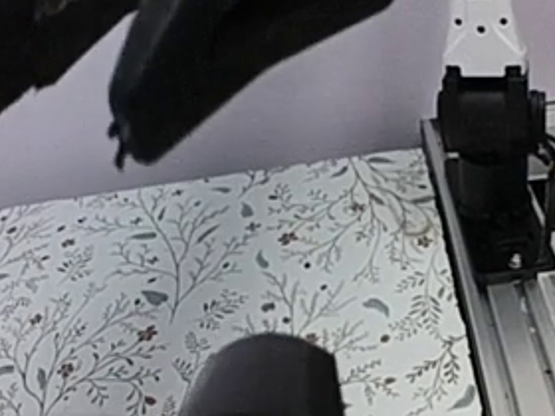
which is nearer, the surface at (104, 228) or the surface at (219, 66)
surface at (219, 66)
Tell me whether the surface at (12, 323) is closer to the camera than the surface at (96, 208). (yes/no)
Yes
I'm trying to tell which is farther from the camera, the surface at (490, 310) or the surface at (173, 214).
surface at (173, 214)
how far away is the surface at (173, 214) from the surface at (490, 310)
Answer in metres. Just the number.
0.359
Please determine how far apart the surface at (12, 323) and the surface at (36, 169) are. Answer in metres. Just the number.
0.307
How far away does the surface at (36, 169) sit from the point where this was shot (metres)? Just the number.
0.857
